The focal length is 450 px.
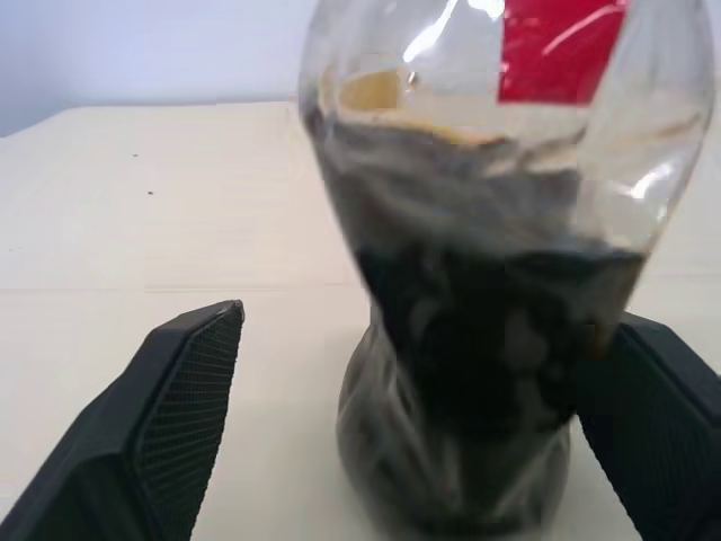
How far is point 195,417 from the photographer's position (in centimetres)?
7.2

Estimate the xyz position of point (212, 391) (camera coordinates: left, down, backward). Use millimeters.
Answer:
(27, 22, -81)

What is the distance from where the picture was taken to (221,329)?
87mm

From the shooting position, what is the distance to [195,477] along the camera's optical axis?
0.072 metres

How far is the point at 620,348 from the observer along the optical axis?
0.076m

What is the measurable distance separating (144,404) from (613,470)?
7.7 cm

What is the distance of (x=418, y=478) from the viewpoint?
0.083 meters

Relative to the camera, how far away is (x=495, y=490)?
79 mm

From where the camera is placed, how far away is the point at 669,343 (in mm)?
72

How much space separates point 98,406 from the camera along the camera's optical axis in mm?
62

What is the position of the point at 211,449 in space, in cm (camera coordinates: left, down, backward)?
(2.7, 3.1, -7.9)

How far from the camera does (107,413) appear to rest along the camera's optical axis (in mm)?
61

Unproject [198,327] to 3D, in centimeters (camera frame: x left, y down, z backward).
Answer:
(2.9, 1.0, -7.9)

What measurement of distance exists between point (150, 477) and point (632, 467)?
0.074m
